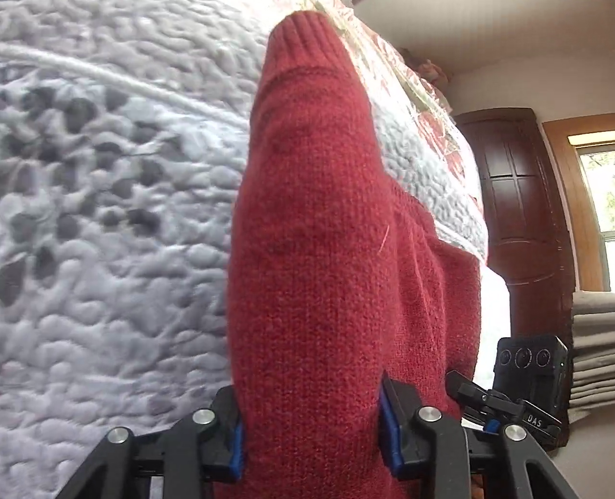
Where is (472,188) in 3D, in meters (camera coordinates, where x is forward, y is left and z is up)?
(1.106, -0.695, 0.276)

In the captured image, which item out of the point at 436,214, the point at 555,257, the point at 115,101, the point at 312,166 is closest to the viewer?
the point at 312,166

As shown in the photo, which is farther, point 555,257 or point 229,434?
point 555,257

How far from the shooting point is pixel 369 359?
3.35 inches

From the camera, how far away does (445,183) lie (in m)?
0.447

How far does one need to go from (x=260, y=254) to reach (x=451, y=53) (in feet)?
7.005

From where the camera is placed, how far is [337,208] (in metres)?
0.090

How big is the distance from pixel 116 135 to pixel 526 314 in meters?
1.477

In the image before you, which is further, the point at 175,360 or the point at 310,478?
the point at 175,360

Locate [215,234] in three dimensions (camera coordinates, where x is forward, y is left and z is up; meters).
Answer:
(0.218, 0.070, 0.013)

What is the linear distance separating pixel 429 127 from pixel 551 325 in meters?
1.038

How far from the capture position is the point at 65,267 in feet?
0.450

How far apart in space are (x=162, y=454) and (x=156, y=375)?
0.129 m

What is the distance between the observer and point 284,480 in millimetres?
69

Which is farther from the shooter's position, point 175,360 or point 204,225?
point 204,225

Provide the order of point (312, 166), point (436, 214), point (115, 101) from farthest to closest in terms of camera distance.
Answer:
point (436, 214)
point (115, 101)
point (312, 166)

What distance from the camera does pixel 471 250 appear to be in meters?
0.509

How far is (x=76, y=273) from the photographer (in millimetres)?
143

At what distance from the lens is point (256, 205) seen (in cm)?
9.4

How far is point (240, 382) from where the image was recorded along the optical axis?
3.21 inches

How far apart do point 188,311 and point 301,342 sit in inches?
5.60

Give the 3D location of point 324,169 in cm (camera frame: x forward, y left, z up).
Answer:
(9.2, -0.5, 2.6)

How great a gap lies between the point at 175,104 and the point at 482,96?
1978 mm
